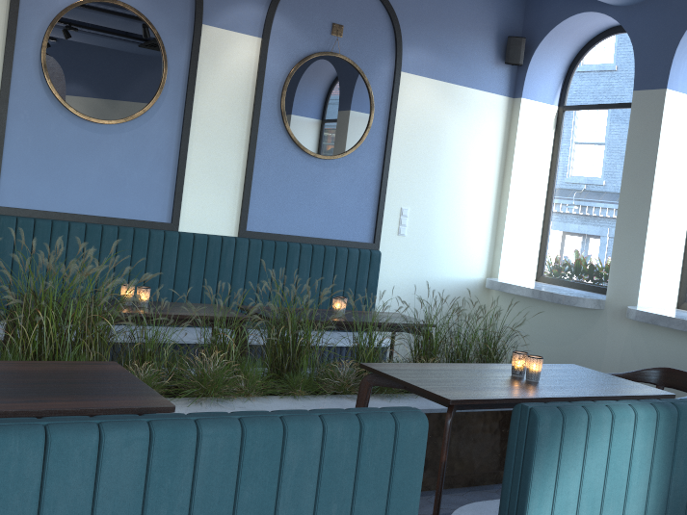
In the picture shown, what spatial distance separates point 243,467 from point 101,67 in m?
4.52

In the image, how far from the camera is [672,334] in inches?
244

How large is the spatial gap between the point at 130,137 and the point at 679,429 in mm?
4411

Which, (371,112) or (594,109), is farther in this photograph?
(594,109)

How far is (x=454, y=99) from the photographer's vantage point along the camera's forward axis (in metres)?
7.51

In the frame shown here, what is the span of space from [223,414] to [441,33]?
5.91m

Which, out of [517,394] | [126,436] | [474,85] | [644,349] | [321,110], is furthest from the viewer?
[474,85]

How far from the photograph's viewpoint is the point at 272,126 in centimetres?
664

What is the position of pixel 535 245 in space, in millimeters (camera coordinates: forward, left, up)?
(8068, -1827, 111)

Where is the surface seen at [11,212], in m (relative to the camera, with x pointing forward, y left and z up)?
(5.72, 2.19, 0.30)

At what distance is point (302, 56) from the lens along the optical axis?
6.70 m

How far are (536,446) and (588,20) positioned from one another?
576cm

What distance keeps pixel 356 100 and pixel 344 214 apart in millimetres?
938

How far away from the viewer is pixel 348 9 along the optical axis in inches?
270

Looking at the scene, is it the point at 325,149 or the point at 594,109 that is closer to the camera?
the point at 325,149

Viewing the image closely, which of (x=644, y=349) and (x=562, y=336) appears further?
(x=562, y=336)

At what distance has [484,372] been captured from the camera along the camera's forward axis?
165 inches

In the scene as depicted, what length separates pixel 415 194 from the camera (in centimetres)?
741

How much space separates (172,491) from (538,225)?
6564 mm

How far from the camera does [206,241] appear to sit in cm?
639

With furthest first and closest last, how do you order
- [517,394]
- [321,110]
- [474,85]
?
[474,85] > [321,110] > [517,394]

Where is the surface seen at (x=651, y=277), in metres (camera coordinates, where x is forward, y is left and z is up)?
(6.55, -2.39, -0.16)

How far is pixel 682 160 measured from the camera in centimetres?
659
